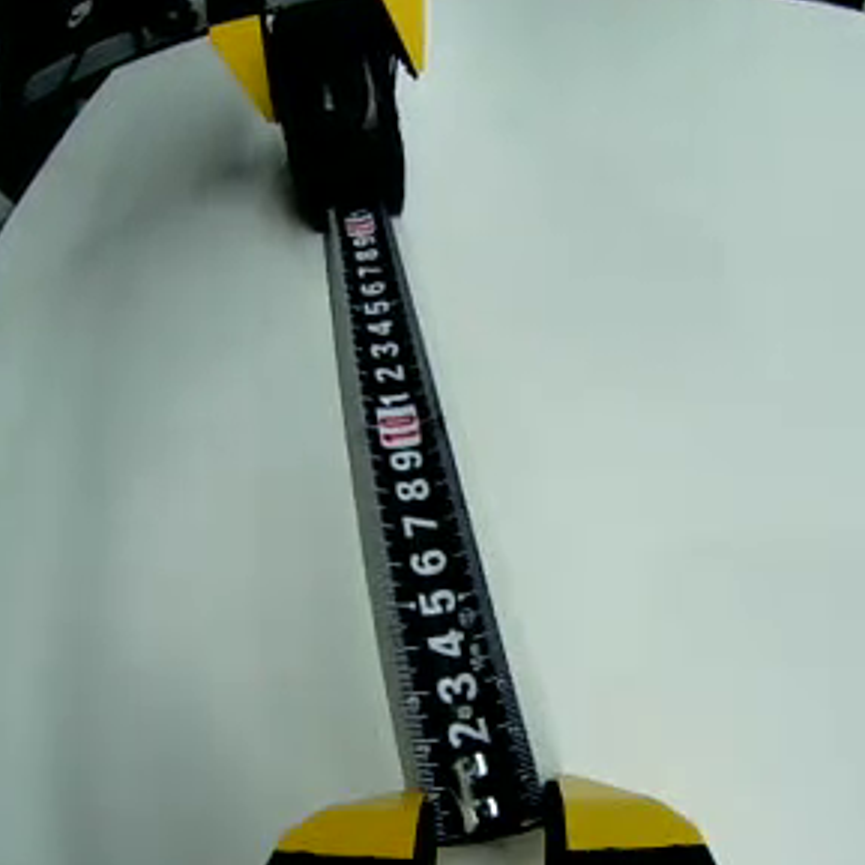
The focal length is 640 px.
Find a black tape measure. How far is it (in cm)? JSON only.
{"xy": [450, 683], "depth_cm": 12.5}
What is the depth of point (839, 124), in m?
0.296
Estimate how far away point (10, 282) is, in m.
0.245
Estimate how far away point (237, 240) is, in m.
0.236
